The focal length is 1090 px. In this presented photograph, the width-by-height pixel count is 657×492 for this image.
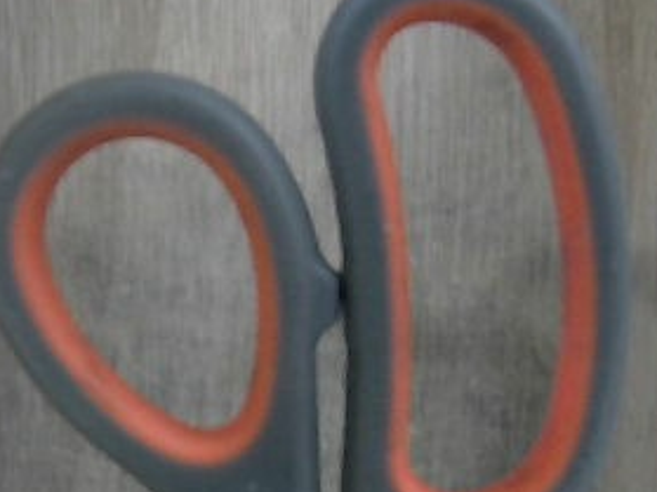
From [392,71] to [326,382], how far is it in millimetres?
68

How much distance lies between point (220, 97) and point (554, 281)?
10.7cm

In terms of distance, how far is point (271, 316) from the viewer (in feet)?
0.43

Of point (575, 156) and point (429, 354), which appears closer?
point (575, 156)

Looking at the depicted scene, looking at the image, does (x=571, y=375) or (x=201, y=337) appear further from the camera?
(x=201, y=337)

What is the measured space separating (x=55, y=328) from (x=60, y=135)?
2.3 centimetres

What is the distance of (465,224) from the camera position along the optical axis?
0.21 m

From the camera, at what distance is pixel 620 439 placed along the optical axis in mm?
221

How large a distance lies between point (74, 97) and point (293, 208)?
2.9 cm

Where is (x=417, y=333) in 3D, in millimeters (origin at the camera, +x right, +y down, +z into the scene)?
(17, 17, 214)

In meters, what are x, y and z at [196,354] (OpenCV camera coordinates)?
(-0.025, 0.021, 0.207)

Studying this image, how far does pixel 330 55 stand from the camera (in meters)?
0.13

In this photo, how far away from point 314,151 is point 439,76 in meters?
0.03

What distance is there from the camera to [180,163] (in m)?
0.21

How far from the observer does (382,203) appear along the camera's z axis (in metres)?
0.13

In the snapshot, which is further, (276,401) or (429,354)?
(429,354)

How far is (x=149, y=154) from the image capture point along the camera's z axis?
20.6 centimetres

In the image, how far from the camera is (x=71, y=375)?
128 mm

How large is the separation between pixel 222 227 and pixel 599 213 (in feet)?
0.29

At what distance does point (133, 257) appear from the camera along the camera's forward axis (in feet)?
0.68

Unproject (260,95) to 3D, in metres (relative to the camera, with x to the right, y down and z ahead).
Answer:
(-0.013, -0.028, 0.209)
